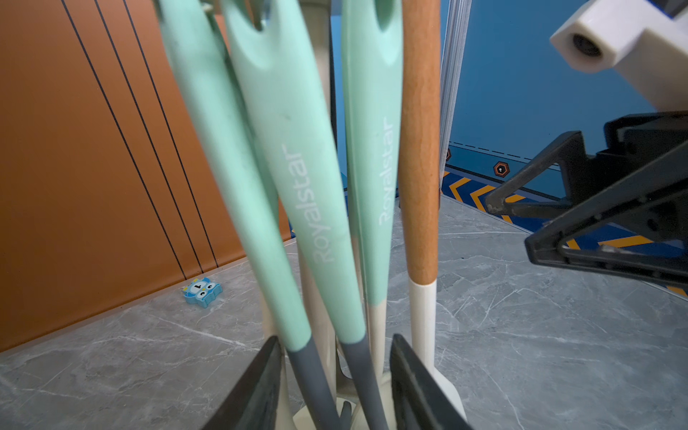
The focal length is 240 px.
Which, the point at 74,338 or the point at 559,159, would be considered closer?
the point at 559,159

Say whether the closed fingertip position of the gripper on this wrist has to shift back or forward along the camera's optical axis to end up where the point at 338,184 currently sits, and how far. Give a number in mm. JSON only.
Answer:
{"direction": "back", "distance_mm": 28}

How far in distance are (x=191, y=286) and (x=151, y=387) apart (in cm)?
18.0

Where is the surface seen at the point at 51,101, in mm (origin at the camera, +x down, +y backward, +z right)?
(-157, -366, -435)

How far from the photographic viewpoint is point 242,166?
64 millimetres

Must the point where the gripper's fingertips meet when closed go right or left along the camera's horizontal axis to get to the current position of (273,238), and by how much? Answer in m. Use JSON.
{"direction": "left", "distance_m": 0.019}

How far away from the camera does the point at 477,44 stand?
2.287 feet

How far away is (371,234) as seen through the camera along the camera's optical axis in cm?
8.5

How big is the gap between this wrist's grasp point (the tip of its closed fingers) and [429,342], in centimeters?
7.0

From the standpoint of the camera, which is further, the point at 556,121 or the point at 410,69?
the point at 556,121

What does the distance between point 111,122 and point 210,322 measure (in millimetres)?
371

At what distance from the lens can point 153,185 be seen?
1.571 ft

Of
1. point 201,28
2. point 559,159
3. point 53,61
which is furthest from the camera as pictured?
point 53,61

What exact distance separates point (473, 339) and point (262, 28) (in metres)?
0.478

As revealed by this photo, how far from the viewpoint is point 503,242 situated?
1.961ft

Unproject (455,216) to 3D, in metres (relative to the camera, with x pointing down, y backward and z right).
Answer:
(0.014, -0.707, 0.350)

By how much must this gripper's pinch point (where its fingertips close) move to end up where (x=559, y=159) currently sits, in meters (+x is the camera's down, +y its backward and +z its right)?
(-0.088, -0.092, 0.173)

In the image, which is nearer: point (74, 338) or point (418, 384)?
point (418, 384)

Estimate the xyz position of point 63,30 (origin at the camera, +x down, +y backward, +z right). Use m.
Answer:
(-0.248, -0.350, -0.399)

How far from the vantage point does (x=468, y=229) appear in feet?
2.134

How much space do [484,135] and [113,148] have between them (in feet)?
3.024

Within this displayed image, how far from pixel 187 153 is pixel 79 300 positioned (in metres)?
0.346

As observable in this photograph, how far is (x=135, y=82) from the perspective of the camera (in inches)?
16.29

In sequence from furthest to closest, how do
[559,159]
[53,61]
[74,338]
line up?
[74,338] > [53,61] > [559,159]

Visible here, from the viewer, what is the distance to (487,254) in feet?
1.839

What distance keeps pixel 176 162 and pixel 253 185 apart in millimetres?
525

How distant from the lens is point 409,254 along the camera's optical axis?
115mm
